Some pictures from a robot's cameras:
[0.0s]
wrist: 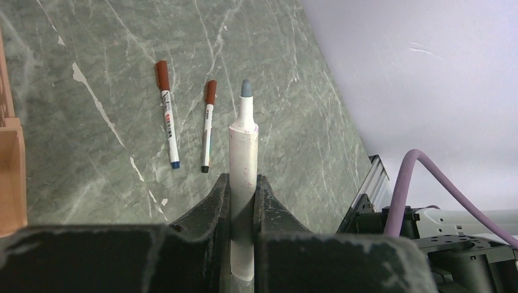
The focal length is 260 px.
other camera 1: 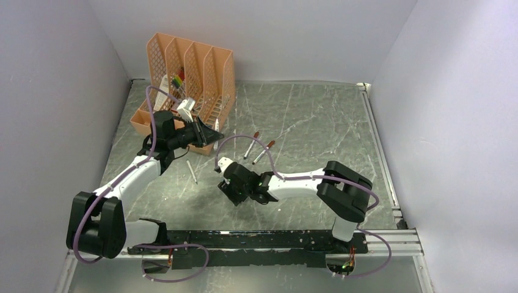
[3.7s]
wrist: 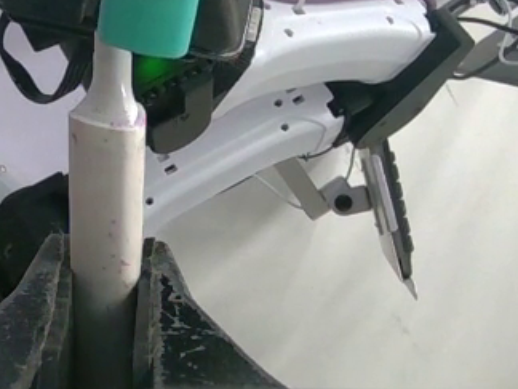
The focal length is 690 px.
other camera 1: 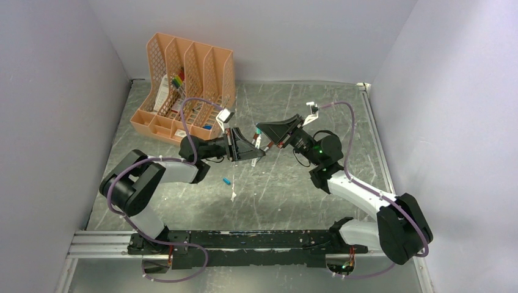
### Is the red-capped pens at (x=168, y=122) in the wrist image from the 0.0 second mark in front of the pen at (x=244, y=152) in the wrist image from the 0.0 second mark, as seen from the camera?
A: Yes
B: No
B: No

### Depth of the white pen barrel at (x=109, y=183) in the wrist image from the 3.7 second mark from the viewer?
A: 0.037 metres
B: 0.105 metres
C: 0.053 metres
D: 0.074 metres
B: 0.105 metres

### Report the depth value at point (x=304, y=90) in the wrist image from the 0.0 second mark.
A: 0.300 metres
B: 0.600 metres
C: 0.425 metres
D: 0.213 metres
B: 0.600 metres

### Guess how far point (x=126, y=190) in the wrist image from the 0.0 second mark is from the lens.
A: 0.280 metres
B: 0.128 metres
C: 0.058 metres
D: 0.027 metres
A: 0.280 metres

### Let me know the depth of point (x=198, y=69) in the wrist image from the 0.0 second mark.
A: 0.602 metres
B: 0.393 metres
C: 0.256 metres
B: 0.393 metres

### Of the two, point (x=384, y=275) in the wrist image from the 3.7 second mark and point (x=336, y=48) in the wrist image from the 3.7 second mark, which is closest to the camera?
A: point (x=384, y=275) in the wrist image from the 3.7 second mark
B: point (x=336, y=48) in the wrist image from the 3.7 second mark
B: point (x=336, y=48) in the wrist image from the 3.7 second mark

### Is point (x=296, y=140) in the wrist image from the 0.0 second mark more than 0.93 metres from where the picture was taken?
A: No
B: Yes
A: No

